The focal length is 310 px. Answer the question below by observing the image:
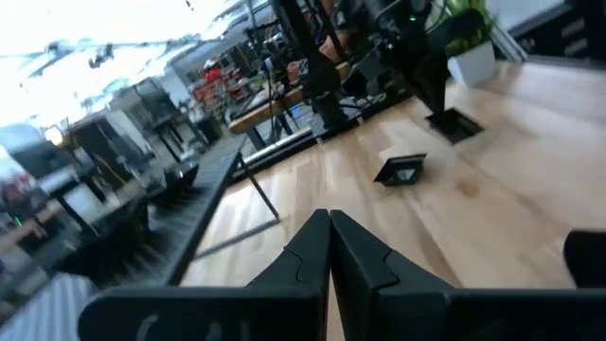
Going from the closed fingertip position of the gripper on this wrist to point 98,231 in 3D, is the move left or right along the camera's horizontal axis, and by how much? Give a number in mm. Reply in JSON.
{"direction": "left", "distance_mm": 247}

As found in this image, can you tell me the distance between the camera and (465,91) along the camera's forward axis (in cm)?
64.6

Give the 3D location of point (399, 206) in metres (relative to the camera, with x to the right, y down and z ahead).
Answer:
(0.124, 0.045, 0.405)

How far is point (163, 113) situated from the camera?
4.409 m

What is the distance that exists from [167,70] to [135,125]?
35.11 inches

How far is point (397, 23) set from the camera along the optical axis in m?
0.406

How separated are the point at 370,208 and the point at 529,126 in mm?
246

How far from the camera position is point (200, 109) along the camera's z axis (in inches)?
178.90

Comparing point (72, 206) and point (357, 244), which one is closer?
point (357, 244)

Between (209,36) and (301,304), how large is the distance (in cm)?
494.7

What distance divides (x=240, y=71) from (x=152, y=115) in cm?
139.5

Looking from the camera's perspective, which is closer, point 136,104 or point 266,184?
point 266,184

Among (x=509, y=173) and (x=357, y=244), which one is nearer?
(x=357, y=244)

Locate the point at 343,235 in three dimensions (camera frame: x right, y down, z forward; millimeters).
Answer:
(10, 17, 85)

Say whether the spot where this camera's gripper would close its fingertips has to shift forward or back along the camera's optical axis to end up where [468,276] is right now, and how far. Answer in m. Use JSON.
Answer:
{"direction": "forward", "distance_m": 0.148}

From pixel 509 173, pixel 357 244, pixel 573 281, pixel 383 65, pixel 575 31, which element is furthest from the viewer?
pixel 575 31

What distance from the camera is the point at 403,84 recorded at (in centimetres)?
44.6

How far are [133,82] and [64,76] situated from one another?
813 mm

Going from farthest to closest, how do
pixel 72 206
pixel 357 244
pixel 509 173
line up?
pixel 72 206 → pixel 509 173 → pixel 357 244

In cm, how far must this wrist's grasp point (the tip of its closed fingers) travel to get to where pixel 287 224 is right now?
42.7

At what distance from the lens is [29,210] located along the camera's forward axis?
3.129m

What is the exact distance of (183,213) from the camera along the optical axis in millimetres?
364

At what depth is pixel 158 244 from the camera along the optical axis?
31.1 cm

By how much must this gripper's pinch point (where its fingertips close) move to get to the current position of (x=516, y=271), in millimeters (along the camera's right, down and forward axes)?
(156, 59, 130)

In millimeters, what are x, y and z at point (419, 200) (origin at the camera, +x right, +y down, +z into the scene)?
(147, 35, 393)

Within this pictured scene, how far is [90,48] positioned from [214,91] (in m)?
1.637

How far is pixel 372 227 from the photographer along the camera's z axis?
0.395 m
